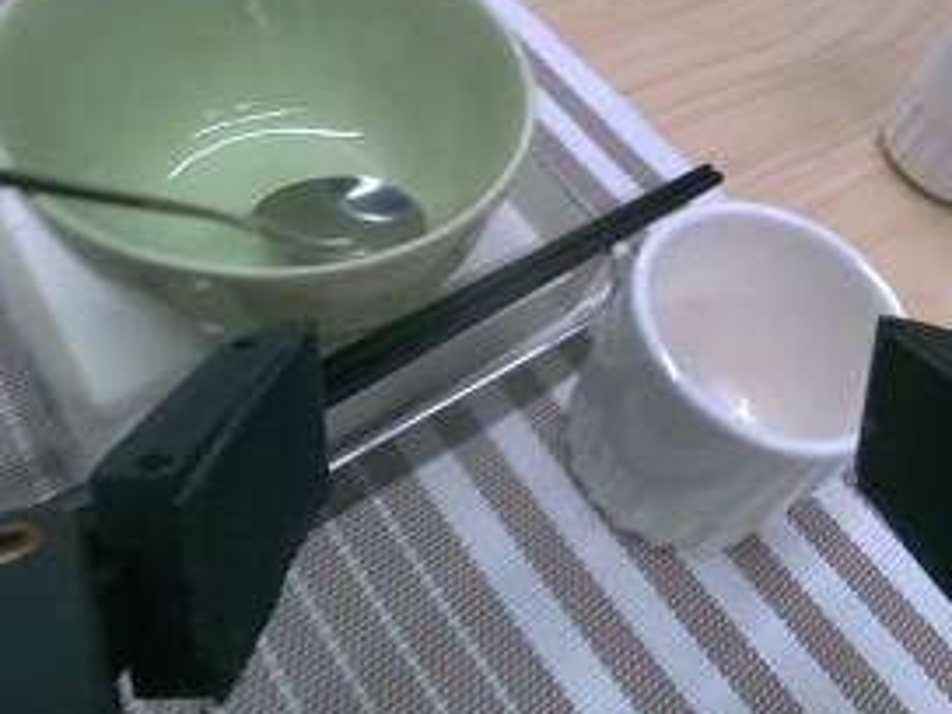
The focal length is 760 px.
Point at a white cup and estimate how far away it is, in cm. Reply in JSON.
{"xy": [729, 369], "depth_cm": 21.9}
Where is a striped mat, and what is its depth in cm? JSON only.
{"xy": [512, 614], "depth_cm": 18.2}
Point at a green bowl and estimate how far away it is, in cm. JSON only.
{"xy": [250, 89], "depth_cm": 22.5}
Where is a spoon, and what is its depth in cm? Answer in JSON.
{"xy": [341, 211], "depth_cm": 21.1}
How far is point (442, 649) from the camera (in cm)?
17.4
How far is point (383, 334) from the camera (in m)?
0.188
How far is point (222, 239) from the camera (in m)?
0.217
